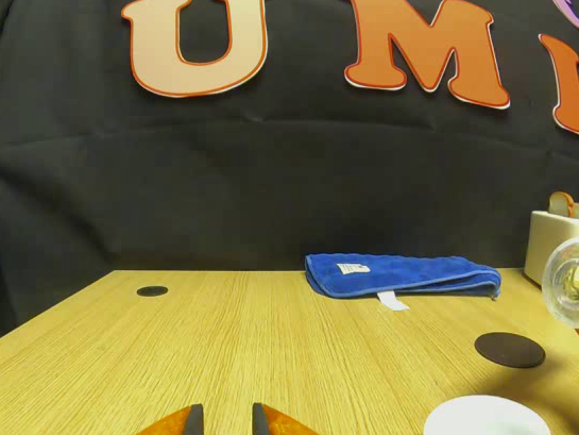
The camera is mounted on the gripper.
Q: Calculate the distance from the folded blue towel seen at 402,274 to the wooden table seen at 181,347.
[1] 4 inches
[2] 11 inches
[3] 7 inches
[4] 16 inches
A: [4] 16 inches
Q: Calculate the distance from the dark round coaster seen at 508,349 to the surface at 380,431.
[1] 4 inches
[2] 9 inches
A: [2] 9 inches
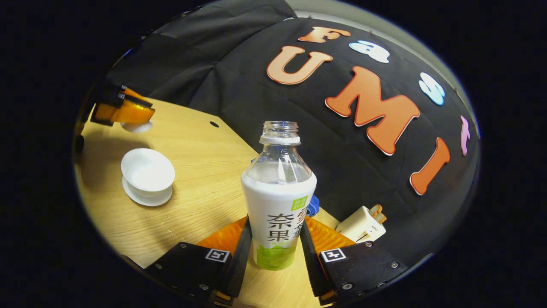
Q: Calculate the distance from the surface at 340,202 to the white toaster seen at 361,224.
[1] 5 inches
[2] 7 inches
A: [2] 7 inches
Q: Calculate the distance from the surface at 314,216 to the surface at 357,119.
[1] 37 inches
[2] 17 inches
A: [2] 17 inches
